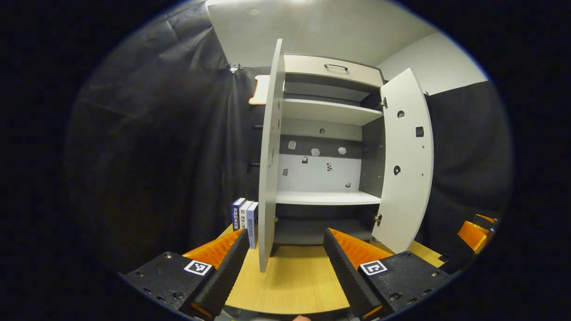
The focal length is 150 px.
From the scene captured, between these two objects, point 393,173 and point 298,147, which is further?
point 298,147

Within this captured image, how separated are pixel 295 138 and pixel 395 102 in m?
0.571

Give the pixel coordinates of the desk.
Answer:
(292, 280)

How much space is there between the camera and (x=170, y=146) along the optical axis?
0.467 m

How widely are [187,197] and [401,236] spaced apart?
3.071 feet

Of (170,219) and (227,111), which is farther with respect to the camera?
(227,111)

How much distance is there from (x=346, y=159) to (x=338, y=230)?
1.501 feet

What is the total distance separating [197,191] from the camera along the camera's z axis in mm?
701

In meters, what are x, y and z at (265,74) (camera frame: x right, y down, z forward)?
(-0.158, -0.756, 0.991)

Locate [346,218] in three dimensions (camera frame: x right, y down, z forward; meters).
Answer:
(0.388, 0.413, 0.843)

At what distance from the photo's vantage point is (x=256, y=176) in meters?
1.016

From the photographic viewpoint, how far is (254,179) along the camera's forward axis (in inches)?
40.00

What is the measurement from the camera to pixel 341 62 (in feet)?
1.814

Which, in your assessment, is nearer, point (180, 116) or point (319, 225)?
point (180, 116)

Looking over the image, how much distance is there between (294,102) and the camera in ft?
1.896

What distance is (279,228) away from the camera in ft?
2.314

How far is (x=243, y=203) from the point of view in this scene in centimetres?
72.0

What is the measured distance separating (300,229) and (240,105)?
39.04 inches
